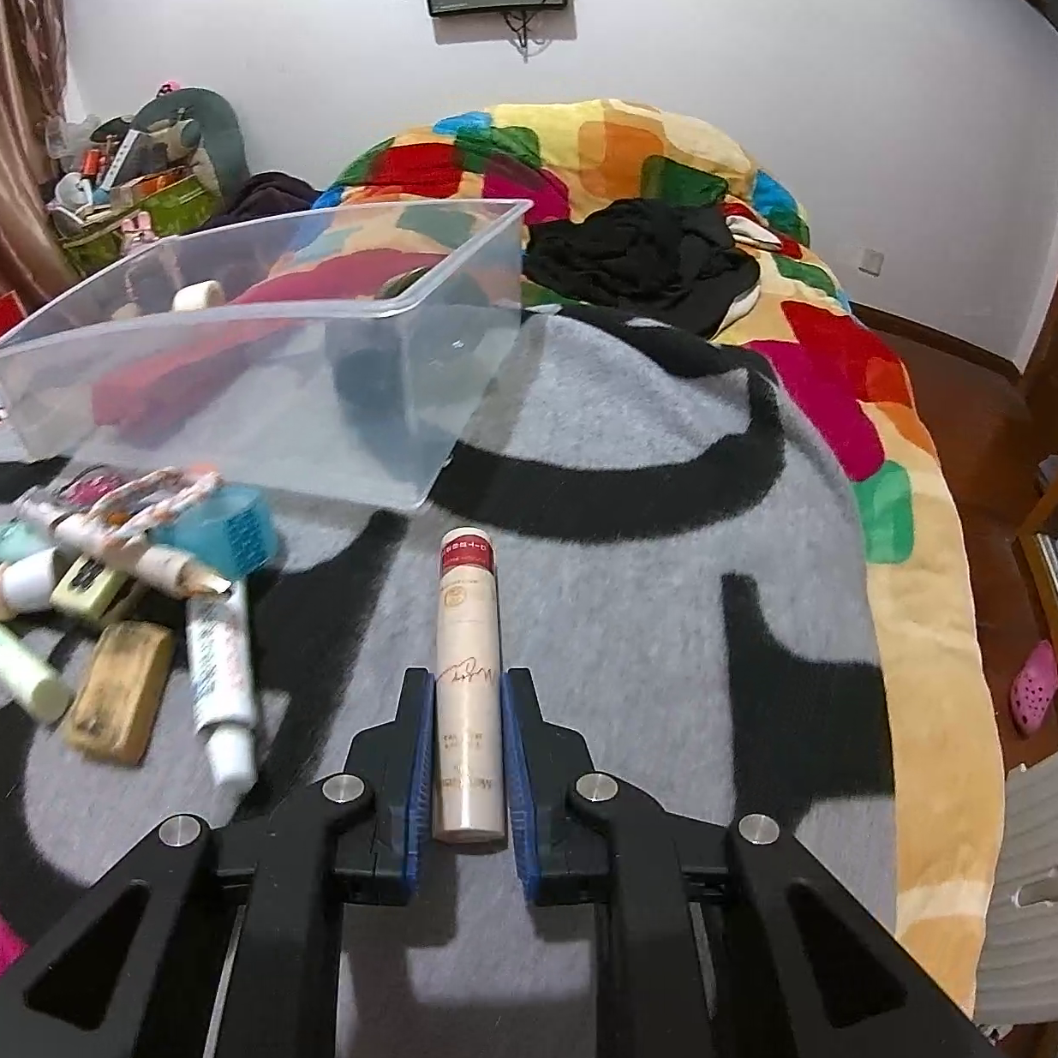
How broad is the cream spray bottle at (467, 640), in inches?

0.6 in

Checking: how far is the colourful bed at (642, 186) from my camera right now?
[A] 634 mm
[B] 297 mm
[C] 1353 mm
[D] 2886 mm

[A]

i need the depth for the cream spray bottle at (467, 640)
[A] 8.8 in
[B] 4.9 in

[B]

